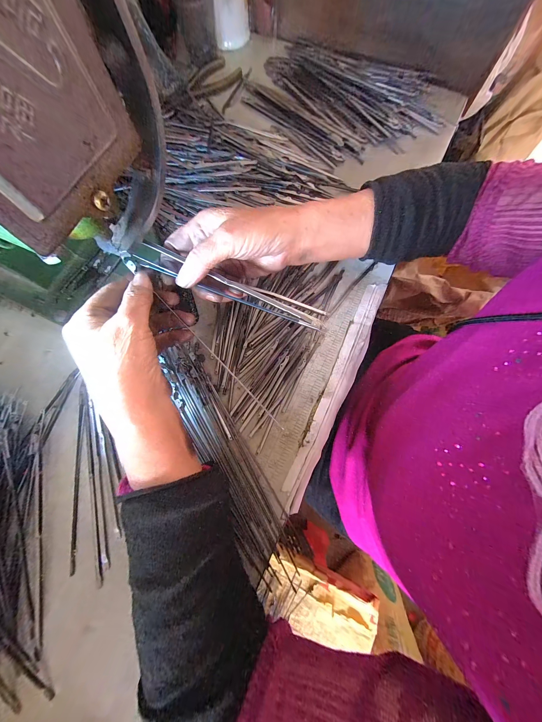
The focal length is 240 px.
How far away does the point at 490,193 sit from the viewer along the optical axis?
219 millimetres

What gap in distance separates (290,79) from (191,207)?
0.267m

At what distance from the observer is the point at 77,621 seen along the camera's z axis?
204 mm

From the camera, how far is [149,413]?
0.500ft

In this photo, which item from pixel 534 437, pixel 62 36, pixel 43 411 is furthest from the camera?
pixel 43 411

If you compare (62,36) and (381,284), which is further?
(381,284)

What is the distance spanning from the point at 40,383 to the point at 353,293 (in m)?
0.357

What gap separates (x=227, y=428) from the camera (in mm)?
240

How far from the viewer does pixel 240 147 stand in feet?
1.043

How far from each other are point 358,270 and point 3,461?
0.409 meters

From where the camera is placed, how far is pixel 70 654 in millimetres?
199

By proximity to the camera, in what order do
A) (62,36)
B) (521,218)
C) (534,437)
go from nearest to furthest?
(62,36)
(534,437)
(521,218)

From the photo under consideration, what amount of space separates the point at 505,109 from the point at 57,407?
1886mm

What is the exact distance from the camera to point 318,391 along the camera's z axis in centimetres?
25.2

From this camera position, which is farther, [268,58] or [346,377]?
[268,58]

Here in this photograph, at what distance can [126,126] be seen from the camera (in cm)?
13.0

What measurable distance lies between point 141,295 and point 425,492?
267 millimetres

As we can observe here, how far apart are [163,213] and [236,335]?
188mm

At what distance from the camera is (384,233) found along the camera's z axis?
0.256m

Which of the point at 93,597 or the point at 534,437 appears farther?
the point at 93,597

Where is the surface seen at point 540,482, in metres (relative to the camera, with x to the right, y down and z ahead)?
(0.153, 0.069, 0.135)

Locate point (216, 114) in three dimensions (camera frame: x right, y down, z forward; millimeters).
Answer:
(-79, -354, 343)

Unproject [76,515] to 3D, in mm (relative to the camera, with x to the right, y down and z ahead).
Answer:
(-185, 147, 227)
